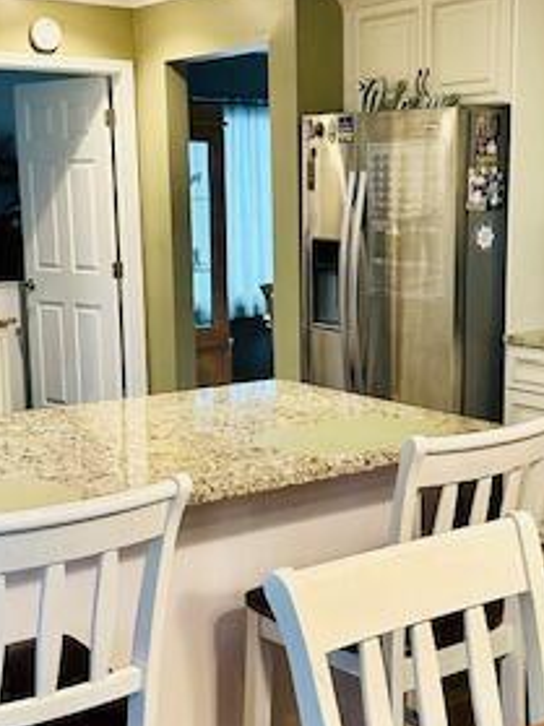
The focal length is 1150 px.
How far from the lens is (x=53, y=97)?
6.31 metres

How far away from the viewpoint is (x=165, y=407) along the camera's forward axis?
2.95 metres

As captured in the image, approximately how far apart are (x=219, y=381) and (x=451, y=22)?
3035 millimetres

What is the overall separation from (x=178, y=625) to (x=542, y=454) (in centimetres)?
84

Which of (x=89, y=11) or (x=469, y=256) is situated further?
(x=89, y=11)

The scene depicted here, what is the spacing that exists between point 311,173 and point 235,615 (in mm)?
2704

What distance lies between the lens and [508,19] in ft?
13.9

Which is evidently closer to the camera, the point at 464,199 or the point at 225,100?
the point at 464,199

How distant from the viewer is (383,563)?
141cm

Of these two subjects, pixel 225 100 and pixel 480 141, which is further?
pixel 225 100

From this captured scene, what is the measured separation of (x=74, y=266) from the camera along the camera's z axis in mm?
6308

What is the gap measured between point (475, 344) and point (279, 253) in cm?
123

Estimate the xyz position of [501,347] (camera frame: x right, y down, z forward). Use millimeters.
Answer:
(886, -61, 4413)

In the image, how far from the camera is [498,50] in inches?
168

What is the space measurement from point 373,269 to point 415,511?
100 inches

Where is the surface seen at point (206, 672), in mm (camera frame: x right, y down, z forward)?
(-139, 667, 2488)

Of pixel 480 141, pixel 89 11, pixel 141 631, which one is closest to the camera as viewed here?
pixel 141 631

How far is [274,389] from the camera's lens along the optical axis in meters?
3.21

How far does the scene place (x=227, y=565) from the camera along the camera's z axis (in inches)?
97.9

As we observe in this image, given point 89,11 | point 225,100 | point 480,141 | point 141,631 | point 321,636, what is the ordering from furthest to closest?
1. point 225,100
2. point 89,11
3. point 480,141
4. point 141,631
5. point 321,636

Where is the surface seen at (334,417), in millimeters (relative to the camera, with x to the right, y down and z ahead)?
(154, 133, 2807)

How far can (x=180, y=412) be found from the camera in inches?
113

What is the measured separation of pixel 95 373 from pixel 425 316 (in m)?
2.44
